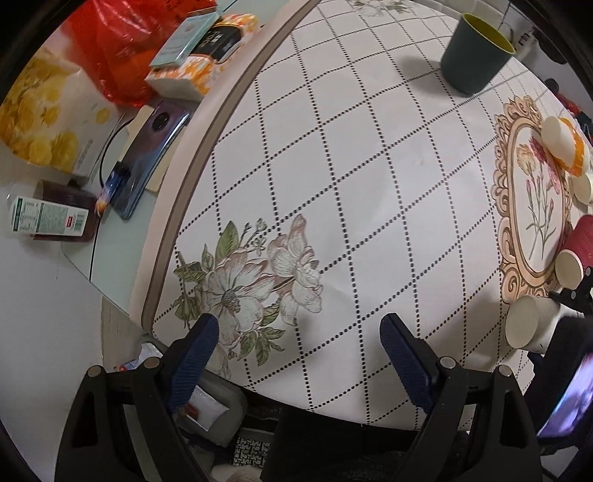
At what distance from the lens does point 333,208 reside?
7.94 inches

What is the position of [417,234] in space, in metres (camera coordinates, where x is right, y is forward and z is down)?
(0.111, 0.192, -0.016)

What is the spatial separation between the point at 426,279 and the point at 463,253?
5.1 cm

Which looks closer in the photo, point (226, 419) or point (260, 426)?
point (226, 419)

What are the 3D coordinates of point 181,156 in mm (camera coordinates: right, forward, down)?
(-133, 217, -107)

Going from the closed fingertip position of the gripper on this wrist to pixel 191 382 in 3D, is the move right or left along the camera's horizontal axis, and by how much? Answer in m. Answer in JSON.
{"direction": "left", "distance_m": 0.043}

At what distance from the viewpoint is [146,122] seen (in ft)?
0.735

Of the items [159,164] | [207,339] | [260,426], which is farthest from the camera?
[260,426]

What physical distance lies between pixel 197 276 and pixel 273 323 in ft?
0.298

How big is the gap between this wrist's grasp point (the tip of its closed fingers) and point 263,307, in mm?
86

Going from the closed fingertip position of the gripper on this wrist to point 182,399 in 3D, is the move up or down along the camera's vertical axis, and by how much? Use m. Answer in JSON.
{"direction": "down", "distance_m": 0.021}

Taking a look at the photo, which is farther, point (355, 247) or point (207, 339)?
point (355, 247)

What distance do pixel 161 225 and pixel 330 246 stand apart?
186 millimetres

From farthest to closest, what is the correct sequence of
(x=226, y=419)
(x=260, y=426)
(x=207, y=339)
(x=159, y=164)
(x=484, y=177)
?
(x=260, y=426) > (x=226, y=419) > (x=159, y=164) > (x=484, y=177) > (x=207, y=339)

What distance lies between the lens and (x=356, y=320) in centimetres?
19.8

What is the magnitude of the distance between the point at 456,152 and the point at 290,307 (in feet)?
0.790

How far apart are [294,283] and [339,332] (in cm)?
6.3

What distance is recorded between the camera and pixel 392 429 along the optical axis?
20.6 cm

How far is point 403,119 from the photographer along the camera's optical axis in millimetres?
193

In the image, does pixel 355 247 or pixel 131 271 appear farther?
pixel 131 271

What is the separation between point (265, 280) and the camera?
20.8 centimetres

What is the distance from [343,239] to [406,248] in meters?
0.060

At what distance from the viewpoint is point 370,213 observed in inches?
7.78

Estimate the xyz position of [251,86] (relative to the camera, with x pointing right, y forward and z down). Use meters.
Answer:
(-0.055, 0.214, -0.195)

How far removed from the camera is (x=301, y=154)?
20.6cm

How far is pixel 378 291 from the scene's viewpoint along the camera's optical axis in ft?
0.642

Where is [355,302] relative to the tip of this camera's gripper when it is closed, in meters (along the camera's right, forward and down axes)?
(0.053, 0.067, 0.012)
